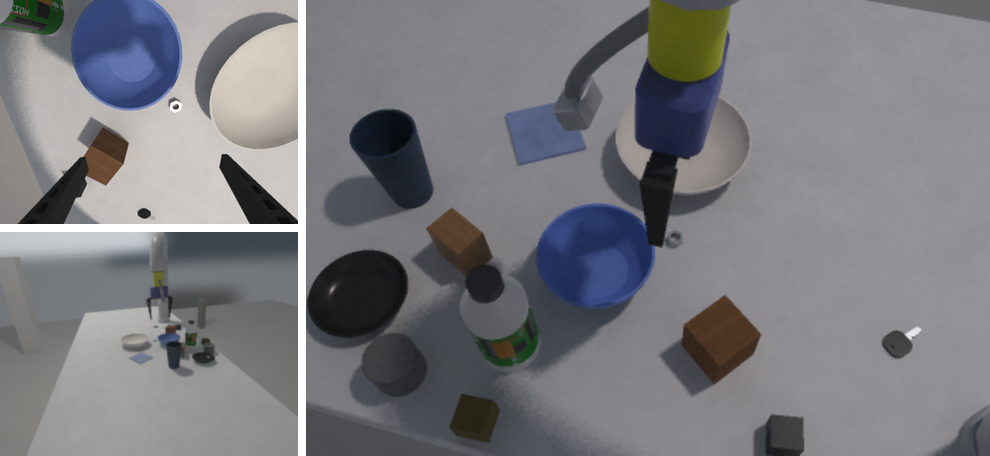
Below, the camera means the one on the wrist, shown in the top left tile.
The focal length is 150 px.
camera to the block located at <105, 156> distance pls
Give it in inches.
The block located at <105, 156> lies at roughly 8.0 inches from the camera.
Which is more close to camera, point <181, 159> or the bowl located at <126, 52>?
Between point <181, 159> and the bowl located at <126, 52>, the one more in the foreground is the bowl located at <126, 52>.
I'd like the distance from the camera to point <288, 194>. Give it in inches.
Looking through the camera, point <288, 194> is about 11.5 inches away.
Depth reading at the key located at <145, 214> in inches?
The key located at <145, 214> appears at a camera distance of 12.6 inches.
